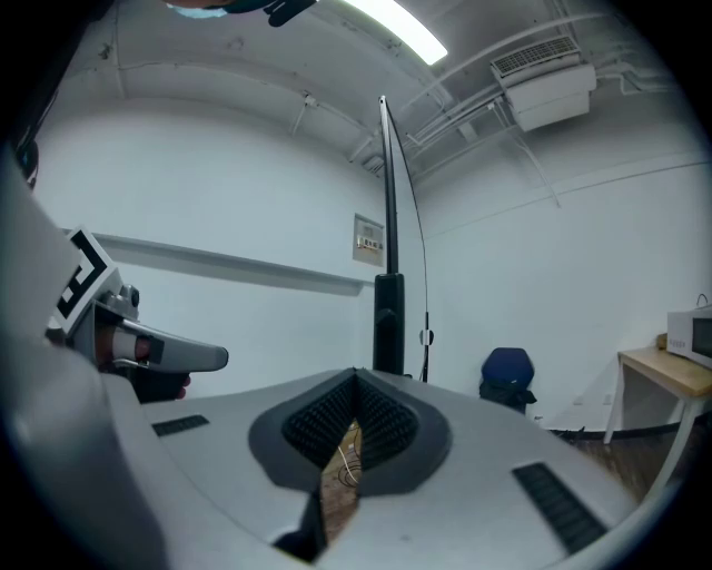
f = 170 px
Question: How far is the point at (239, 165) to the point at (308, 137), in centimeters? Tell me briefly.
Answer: Somewhere around 95 cm.

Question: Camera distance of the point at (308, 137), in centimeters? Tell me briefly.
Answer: Close to 155 cm.

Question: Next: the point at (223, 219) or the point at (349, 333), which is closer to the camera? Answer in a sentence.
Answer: It's the point at (223, 219).

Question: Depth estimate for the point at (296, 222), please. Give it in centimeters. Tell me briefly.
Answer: Looks like 137 cm.

